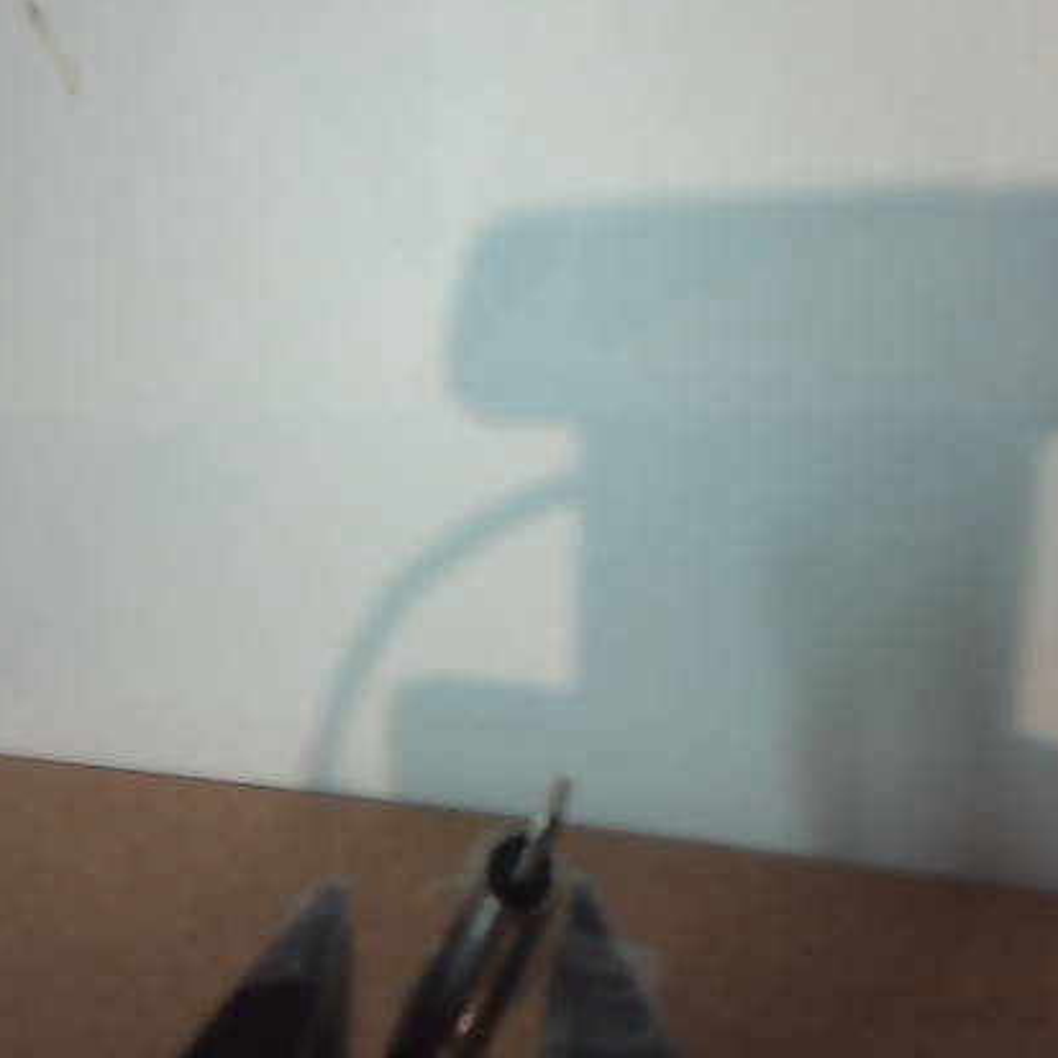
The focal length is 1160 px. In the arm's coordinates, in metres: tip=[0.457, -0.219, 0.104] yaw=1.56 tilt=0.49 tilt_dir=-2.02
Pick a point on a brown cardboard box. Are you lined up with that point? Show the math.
Brown cardboard box: pixel (37, 905)
Spot straight below the gripper: (717, 608)
Offset right in the picture ≈ -0.081 m
Offset up in the picture ≈ -0.045 m
Picture right, in the arm's axes = (cos(yaw), sin(yaw)) = (cos(1.56), sin(1.56)) = (0.011, 1.000)
Picture up, in the arm's axes = (-sin(yaw), cos(yaw)) = (-1.000, 0.011)
Move = offset right × picture right + offset up × picture up = -0.081 × (0.011, 1.000) + (-0.045) × (-1.000, 0.011) = (0.044, -0.081) m
Target = tip + move = (0.457, -0.219) + (0.044, -0.081) = (0.501, -0.300) m
Length of the move = √(0.044² + (-0.081)²) = 0.092 m
Lined up (within 0.02 m)? 0.092 ≥ 0.02, so no
